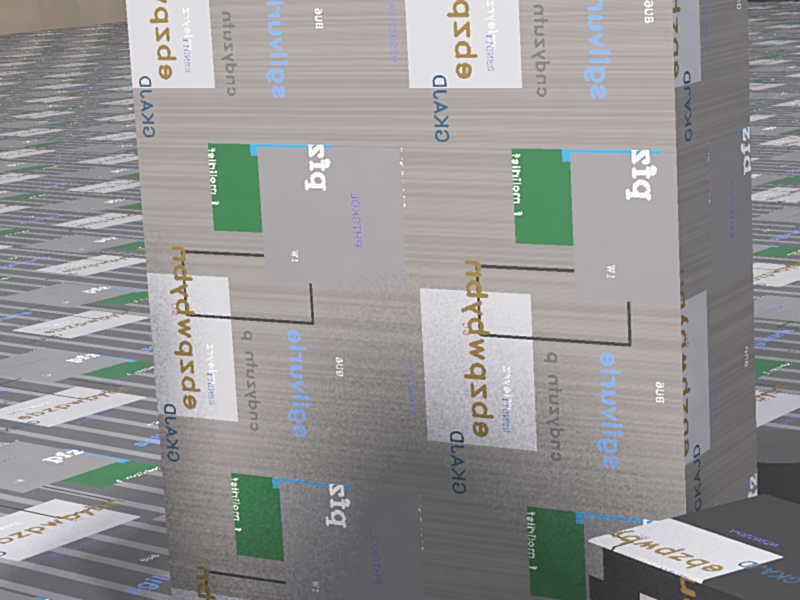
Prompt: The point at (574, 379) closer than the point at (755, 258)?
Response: yep

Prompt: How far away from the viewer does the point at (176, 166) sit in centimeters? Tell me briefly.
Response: The point at (176, 166) sits about 67.4 cm away.

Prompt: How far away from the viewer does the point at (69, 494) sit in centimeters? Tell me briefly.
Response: It's about 93.2 cm away.

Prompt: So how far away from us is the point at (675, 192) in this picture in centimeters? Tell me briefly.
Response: Around 58.7 cm.

